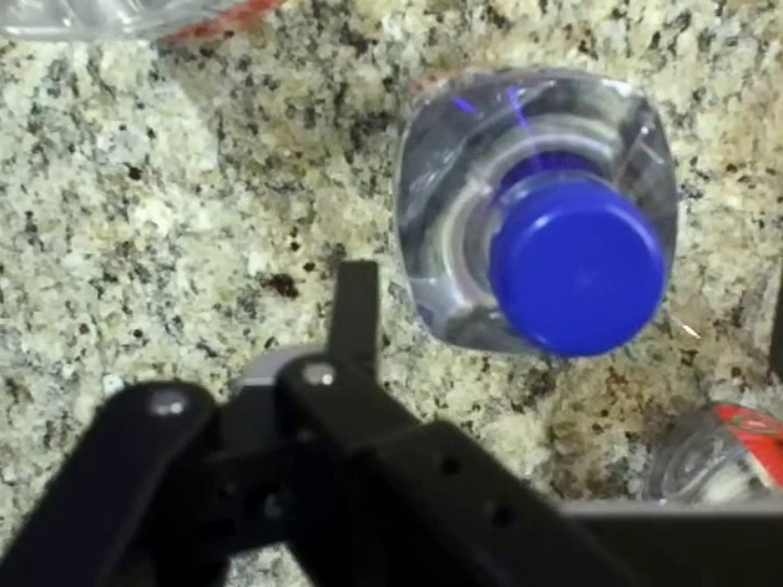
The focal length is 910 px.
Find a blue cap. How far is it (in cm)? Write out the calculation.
Pixel: (575, 266)
Opposite edges: (509, 194), (633, 335)
Apparent size = √((633 − 509)² + (335 − 194)²) = 188 px
Physical size ≈ 3.2 cm
Depth = focal length × physical size / apparent size = 910 × 3.2 / 188 = 15.5 cm
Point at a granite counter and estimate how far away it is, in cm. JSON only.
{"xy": [314, 185], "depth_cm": 33.5}
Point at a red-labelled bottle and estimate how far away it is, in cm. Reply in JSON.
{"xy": [774, 454], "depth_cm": 30.0}
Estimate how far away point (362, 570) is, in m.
0.103
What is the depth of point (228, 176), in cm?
33.4
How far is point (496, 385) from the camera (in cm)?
35.1
